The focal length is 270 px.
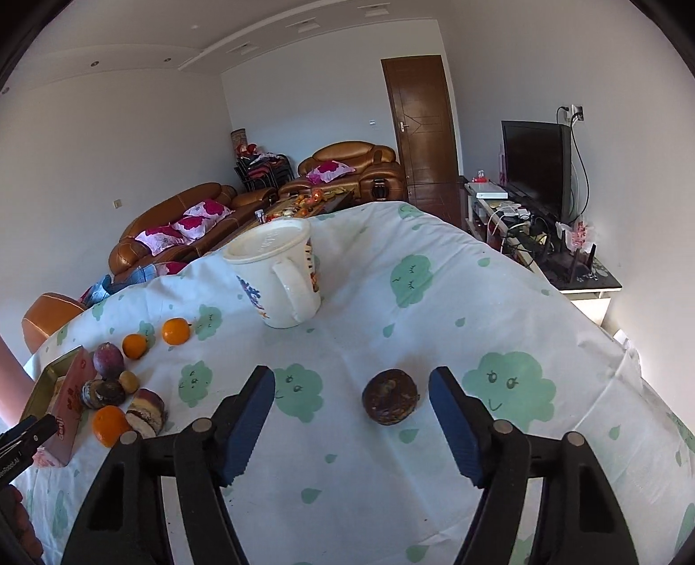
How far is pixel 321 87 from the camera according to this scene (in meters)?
3.390

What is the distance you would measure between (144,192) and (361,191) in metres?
2.600

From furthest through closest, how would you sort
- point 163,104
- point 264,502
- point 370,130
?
point 370,130, point 163,104, point 264,502

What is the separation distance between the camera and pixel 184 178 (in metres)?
2.973

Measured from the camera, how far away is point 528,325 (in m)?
0.157

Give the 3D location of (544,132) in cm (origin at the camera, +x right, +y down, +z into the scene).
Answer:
(89.7, -71.2, 87.1)

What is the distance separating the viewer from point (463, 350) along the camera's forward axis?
181 mm

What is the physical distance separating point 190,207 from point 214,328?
10.184 ft

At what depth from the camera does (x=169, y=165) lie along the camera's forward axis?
2.712 meters

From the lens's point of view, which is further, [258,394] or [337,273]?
[337,273]

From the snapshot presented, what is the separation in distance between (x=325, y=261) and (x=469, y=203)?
2.023 meters

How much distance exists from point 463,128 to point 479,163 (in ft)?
2.561

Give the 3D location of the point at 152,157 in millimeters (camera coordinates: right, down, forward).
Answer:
(-2359, -1555, 2440)

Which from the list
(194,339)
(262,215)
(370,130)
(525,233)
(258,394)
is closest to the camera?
(258,394)

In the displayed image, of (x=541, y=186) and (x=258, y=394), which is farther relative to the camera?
(x=541, y=186)

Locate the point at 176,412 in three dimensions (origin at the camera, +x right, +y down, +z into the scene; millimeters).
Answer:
(-168, 124, 207)

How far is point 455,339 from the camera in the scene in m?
0.192

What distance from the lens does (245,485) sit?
14.5 centimetres

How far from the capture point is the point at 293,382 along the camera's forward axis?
0.225 metres

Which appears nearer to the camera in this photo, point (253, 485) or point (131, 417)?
point (253, 485)

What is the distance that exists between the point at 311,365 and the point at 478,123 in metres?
3.416

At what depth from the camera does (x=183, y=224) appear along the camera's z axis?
7.785 ft

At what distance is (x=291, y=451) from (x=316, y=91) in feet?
14.759
